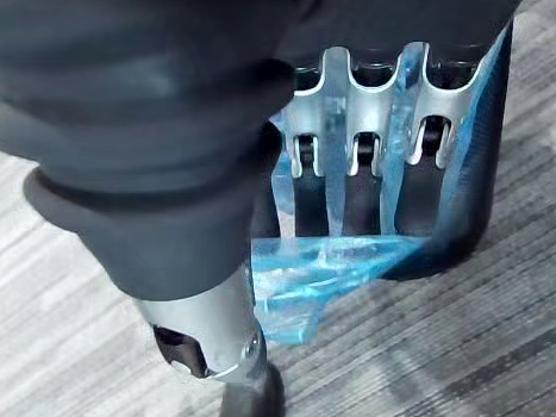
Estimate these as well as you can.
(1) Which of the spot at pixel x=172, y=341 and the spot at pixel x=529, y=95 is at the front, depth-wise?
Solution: The spot at pixel x=172, y=341 is closer to the camera.
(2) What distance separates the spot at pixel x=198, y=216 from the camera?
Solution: Estimated at 66 mm.
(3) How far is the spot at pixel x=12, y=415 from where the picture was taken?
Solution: Roughly 571 mm from the viewpoint.
